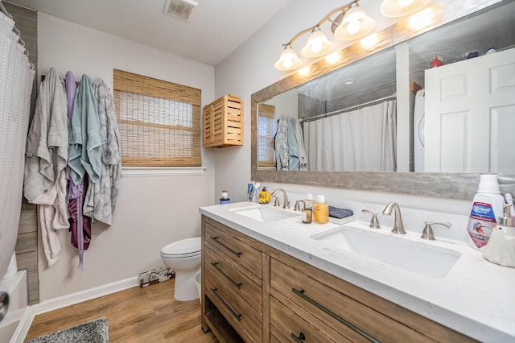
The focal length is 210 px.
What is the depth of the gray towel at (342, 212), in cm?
114.2
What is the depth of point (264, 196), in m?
1.742
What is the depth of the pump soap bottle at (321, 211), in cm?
111.2
